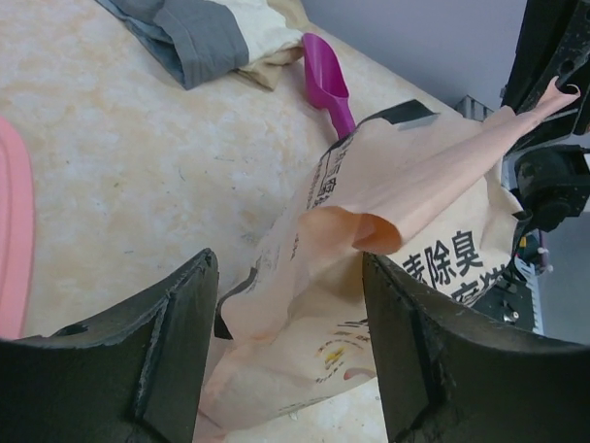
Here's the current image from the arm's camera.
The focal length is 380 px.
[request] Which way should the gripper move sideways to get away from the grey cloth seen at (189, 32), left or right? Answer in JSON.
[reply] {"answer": "right"}
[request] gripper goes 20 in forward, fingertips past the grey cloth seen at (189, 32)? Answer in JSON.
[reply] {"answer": true}
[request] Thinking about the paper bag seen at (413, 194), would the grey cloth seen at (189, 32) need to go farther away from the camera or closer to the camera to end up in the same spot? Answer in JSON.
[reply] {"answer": "closer"}
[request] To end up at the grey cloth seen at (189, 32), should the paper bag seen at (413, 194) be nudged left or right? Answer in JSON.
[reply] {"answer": "left"}
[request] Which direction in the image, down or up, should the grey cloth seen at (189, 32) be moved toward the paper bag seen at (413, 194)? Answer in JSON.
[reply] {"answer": "down"}
